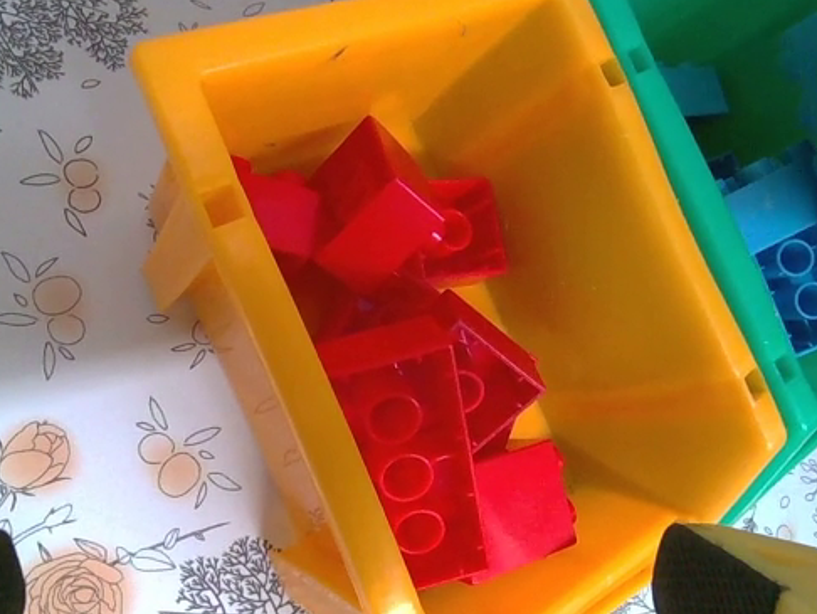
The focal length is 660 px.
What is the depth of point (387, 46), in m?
0.150
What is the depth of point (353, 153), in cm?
17.8
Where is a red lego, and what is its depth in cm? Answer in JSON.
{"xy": [390, 372], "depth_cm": 14.5}
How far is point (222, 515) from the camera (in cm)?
19.0
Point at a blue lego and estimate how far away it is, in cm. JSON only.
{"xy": [693, 83], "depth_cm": 23.8}
